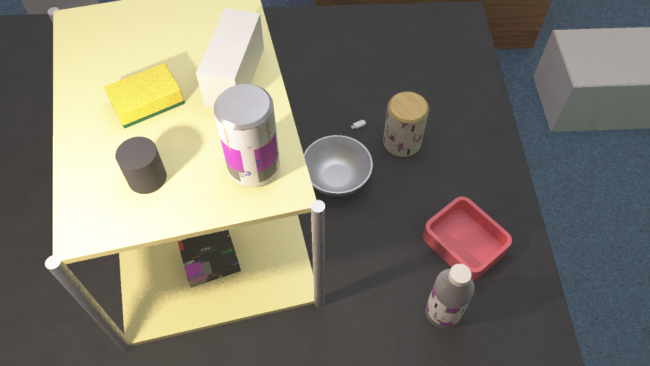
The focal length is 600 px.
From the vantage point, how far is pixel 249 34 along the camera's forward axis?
797 millimetres

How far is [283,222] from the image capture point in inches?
41.52

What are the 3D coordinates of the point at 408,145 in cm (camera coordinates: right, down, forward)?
(15.4, -6.9, 111.0)

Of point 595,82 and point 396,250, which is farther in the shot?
point 595,82

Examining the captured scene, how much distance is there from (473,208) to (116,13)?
2.186 feet

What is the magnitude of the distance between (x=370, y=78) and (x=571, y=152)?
1.131 m

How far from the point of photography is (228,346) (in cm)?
94.5

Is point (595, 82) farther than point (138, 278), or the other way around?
point (595, 82)

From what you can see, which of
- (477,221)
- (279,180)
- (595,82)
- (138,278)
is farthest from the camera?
(595,82)

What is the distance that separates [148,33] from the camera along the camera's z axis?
0.890m

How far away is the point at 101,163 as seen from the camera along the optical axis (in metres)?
0.761

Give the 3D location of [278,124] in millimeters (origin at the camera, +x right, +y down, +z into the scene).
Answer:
(-61, -78, 796)

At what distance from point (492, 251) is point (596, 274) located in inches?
38.54

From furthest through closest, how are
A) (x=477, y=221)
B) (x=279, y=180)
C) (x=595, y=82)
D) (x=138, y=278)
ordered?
(x=595, y=82)
(x=477, y=221)
(x=138, y=278)
(x=279, y=180)

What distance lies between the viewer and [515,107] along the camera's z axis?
2195mm

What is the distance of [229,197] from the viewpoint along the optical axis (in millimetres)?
734

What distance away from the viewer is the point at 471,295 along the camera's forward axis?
0.877 meters

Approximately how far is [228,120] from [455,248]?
0.543 m

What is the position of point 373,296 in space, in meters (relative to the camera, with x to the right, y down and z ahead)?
(0.080, 0.188, 0.990)

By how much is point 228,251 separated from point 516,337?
1.594 feet

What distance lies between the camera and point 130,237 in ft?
2.308

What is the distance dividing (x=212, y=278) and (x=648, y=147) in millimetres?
1747

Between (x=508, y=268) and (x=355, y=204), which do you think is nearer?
(x=508, y=268)
